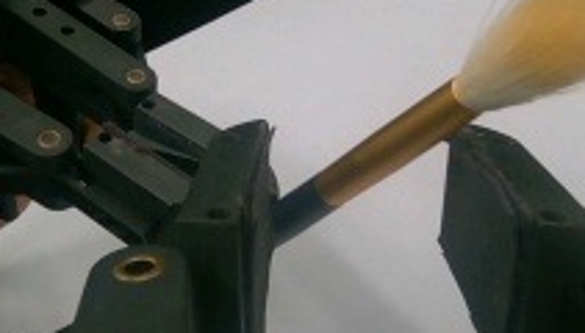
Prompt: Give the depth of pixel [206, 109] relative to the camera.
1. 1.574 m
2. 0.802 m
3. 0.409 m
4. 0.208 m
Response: 3.

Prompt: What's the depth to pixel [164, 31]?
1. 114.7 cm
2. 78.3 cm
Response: 1.

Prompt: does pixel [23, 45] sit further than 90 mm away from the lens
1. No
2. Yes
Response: 2.

